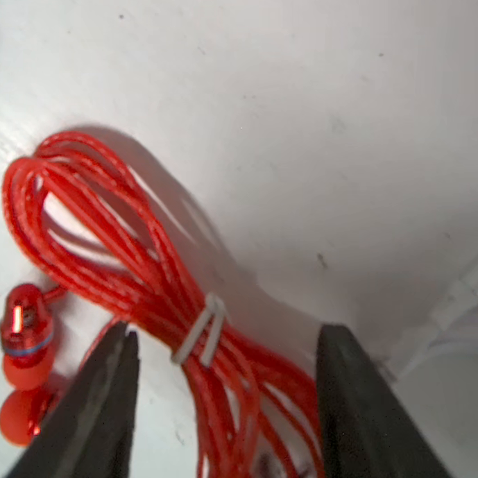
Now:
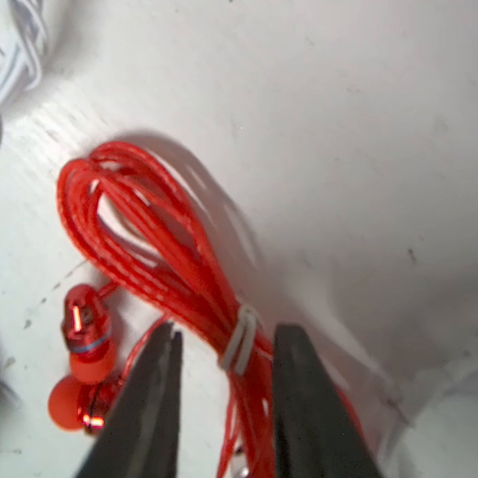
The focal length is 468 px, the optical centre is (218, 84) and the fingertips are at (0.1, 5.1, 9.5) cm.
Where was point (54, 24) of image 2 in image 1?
out of view
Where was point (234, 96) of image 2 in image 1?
[132, 112]
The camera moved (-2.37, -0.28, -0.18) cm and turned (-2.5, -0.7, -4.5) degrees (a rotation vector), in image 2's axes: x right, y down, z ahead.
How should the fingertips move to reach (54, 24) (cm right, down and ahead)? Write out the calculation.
Same point in image 1: out of view, so can't triangulate
Depth by eye ≈ 12.1 cm
Right of the camera = (x − centre x) × depth / focal length = (54 − 218) × 12.1 / 468 = -4.2 cm
Down from the camera = (y − centre y) × depth / focal length = (24 − 84) × 12.1 / 468 = -1.6 cm
Offset = (right, down, depth) − fingertips = (-4.2, -1.6, 12.1) − (0.1, 5.1, 9.5) = (-4.3, -6.7, 2.6) cm
Between the fingers? no
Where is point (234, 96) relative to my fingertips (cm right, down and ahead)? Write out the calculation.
Same point in image 1: (132, 112)
Lens distortion: small
With the camera's turn undone = (132, 112) rotated by (2.5, 0.7, 4.5) degrees = (137, 85)
Shift in x = 137 − 234 = -97 px
Pixels from centre = 137 − 218 = -81 px
Depth = (focal length × move right − pixels from centre × move ahead) / shift = (468 × (-2.37) − (-81) × (-0.18)) / (-97) = (-1109.16 − 14.58) / (-97) = -1123.74 / (-97) = 11.6 cm
Right of the camera = (x − centre x) × depth / focal length = (234 − 218) × 11.6 / 468 = 0.4 cm
Down from the camera = (y − centre y) × depth / focal length = (96 − 84) × 11.6 / 468 = 0.3 cm
Offset = (right, down, depth) − fingertips = (0.4, 0.3, 11.6) − (0.1, 5.1, 9.5) = (0.3, -4.8, 2.1) cm
Between the fingers? no
